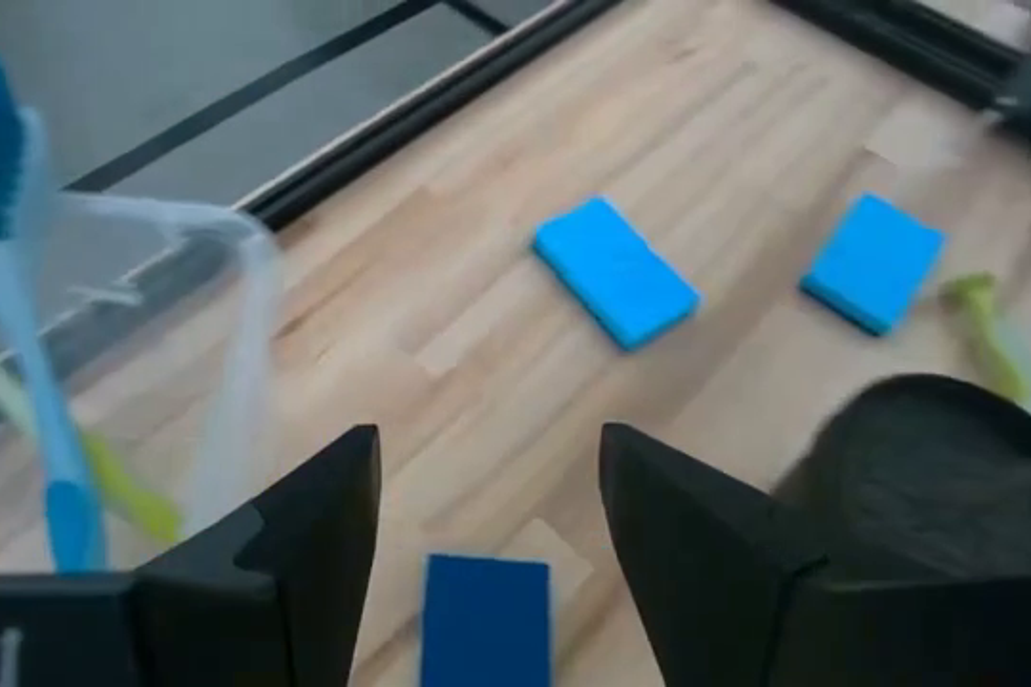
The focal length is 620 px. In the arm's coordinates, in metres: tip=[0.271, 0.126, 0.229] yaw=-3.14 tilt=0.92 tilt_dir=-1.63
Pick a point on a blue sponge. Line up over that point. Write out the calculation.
Blue sponge: pixel (877, 258)
Going straight down, the gripper lands at: (426, 635)
Offset right in the picture ≈ 0.309 m
Offset up in the picture ≈ 0.240 m
Picture right, in the arm's axes = (cos(yaw), sin(yaw)) = (cos(-3.14), sin(-3.14)) = (-1.000, -0.002)
Picture up, in the arm's axes = (-sin(yaw), cos(yaw)) = (0.002, -1.000)
Move = offset right × picture right + offset up × picture up = 0.309 × (-1.000, -0.002) + 0.240 × (0.002, -1.000) = (-0.309, -0.241) m
Target = tip + move = (0.271, 0.126) + (-0.309, -0.241) = (-0.038, -0.115) m
Distance to move = √((-0.309)² + (-0.241)²) = 0.392 m
Lined up already (within 0.02 m)? 0.392 ≥ 0.02, so no
